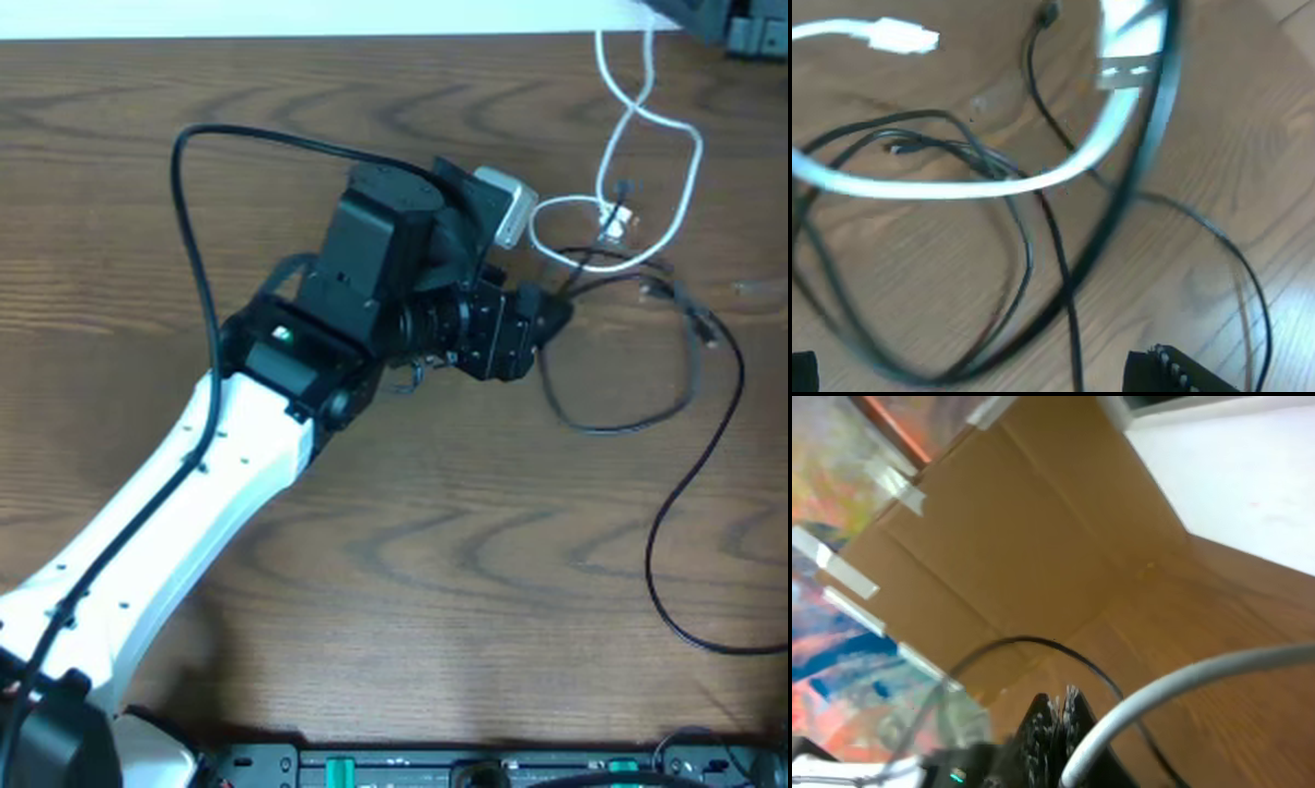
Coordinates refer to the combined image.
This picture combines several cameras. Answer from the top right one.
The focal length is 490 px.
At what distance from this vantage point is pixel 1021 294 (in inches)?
13.86

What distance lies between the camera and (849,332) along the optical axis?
0.907 feet

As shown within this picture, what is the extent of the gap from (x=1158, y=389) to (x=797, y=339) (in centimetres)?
23.5

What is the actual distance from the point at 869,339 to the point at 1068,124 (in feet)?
0.84

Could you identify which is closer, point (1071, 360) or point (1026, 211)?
point (1071, 360)

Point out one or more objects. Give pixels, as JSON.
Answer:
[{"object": "white cable", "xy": [917, 188]}, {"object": "black cable", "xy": [938, 379]}]

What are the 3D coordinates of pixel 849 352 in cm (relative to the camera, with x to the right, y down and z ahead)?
(-12.0, 9.2, 27.2)

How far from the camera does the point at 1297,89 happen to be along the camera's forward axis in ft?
2.32

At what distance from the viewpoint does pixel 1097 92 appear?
484 millimetres

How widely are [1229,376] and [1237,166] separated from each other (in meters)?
0.23

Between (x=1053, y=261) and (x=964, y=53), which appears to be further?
(x=964, y=53)

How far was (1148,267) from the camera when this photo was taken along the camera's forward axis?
1.415ft

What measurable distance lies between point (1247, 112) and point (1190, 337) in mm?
307

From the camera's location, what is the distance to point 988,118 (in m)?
0.40

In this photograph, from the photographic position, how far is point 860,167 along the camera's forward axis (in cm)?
32.0

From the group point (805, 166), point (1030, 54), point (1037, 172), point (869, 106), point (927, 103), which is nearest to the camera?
point (805, 166)

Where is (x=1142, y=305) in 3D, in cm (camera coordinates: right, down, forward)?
(6.9, 8.8, 41.1)

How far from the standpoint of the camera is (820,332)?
26.6cm
